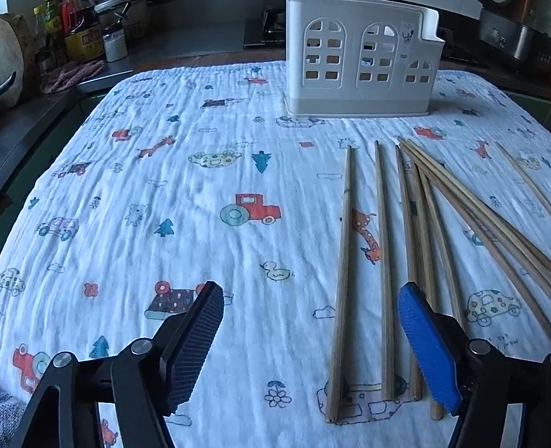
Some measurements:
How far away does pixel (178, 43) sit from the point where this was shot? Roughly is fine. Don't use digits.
Seventy centimetres.

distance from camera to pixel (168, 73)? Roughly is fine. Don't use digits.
Forty-seven centimetres.

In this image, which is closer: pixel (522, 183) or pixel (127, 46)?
Pixel (522, 183).

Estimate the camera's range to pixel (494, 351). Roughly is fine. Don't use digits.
Six centimetres.

